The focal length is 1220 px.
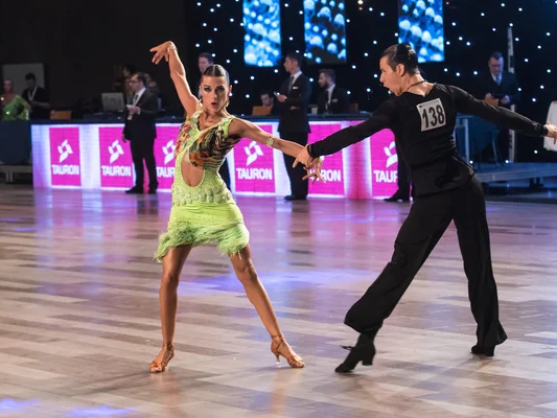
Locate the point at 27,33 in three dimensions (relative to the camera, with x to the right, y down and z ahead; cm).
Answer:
(-570, -398, 2771)

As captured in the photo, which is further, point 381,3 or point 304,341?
point 381,3

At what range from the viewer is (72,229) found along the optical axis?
1393 cm

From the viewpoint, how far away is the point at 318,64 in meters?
22.5

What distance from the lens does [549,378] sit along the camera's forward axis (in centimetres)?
584

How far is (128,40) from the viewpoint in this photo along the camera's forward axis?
25605 millimetres

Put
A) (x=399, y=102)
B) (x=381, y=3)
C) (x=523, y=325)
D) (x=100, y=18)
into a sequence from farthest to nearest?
(x=100, y=18), (x=381, y=3), (x=523, y=325), (x=399, y=102)

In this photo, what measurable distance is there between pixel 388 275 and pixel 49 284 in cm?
423

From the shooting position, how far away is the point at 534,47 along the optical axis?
1967cm

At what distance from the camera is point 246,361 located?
6487 millimetres

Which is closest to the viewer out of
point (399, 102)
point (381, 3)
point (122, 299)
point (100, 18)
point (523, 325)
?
point (399, 102)

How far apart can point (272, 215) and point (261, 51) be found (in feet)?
29.5

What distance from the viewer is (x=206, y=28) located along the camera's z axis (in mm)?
24070

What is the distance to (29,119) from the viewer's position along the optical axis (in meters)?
22.3

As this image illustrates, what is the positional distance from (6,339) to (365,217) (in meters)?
7.25

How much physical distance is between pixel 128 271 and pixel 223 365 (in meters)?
4.03

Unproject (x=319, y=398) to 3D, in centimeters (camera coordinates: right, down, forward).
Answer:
(19, 87, 558)

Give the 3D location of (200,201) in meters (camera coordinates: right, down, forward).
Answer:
(-0.40, -0.04, 6.27)

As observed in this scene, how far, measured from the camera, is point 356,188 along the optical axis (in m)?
16.8

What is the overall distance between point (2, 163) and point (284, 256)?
1336 cm

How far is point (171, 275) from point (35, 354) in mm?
1084

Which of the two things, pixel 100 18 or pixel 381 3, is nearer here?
pixel 381 3

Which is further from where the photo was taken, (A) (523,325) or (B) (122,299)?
(B) (122,299)
